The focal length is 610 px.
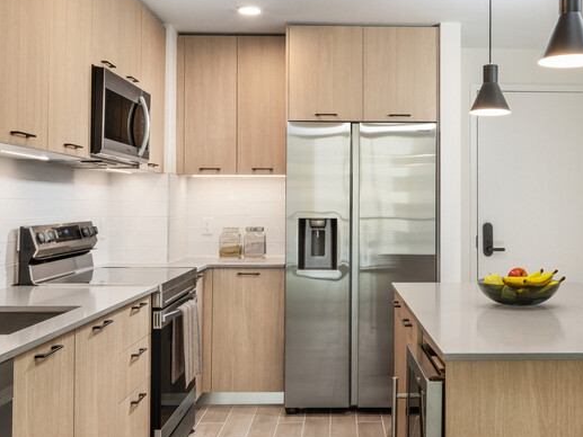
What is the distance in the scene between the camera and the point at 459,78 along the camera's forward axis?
3.86m

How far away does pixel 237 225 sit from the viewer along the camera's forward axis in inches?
178

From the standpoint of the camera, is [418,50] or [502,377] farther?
[418,50]

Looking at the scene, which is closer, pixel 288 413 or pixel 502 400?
pixel 502 400

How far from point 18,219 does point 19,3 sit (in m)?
1.01

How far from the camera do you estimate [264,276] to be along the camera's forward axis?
4010 millimetres

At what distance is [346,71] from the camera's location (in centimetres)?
391

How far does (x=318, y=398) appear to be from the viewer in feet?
12.7

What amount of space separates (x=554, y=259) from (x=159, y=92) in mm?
3031

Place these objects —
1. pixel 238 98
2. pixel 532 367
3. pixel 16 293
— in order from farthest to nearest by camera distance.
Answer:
1. pixel 238 98
2. pixel 16 293
3. pixel 532 367

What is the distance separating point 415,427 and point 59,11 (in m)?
2.16

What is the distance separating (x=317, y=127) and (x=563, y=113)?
196cm

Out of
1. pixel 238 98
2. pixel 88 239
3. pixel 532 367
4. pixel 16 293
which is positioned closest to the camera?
pixel 532 367

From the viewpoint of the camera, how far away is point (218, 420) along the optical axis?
378 cm

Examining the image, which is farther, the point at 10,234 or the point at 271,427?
the point at 271,427

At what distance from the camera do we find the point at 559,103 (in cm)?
444

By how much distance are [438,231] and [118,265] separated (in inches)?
80.2

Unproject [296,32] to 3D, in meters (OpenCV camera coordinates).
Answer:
(0.04, -1.18, 3.96)

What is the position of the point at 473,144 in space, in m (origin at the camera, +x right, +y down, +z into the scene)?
(1.36, -0.55, 4.47)

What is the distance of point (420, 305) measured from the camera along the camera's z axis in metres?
2.23

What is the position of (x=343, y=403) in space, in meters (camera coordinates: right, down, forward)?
(0.33, 1.18, 3.85)

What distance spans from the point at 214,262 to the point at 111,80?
4.74 ft

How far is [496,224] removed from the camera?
4446 mm
